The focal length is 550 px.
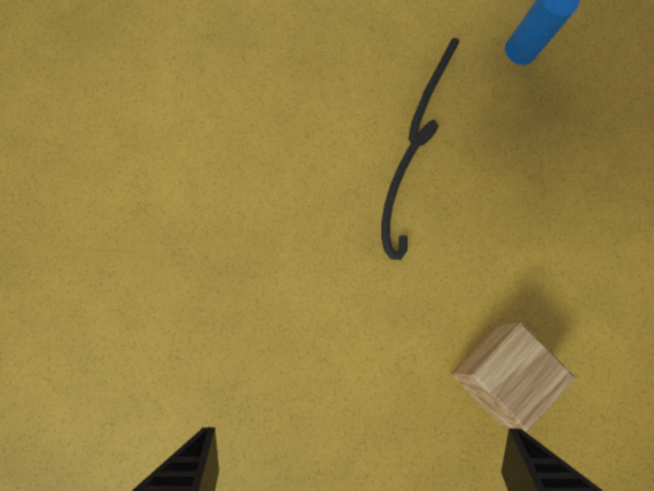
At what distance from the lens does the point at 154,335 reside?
30.2 cm

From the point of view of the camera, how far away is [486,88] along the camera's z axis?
35.0 cm

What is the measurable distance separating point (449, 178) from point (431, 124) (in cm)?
3.4

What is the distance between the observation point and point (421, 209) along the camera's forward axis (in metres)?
0.329

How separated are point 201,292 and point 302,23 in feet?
0.589

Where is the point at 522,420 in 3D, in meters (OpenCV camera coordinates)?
(0.095, 0.086, 0.272)

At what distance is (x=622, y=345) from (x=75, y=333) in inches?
12.17

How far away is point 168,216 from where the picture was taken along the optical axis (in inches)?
12.44

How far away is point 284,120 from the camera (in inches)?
13.15

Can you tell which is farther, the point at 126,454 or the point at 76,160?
the point at 76,160

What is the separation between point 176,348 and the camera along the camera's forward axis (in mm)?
301

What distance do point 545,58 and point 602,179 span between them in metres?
0.086

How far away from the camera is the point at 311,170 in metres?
0.329

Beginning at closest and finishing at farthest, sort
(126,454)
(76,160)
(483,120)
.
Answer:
1. (126,454)
2. (76,160)
3. (483,120)

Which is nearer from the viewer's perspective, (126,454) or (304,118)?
(126,454)

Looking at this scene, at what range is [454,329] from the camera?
316mm

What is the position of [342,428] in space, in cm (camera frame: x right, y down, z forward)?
(0.8, 9.9, 30.0)
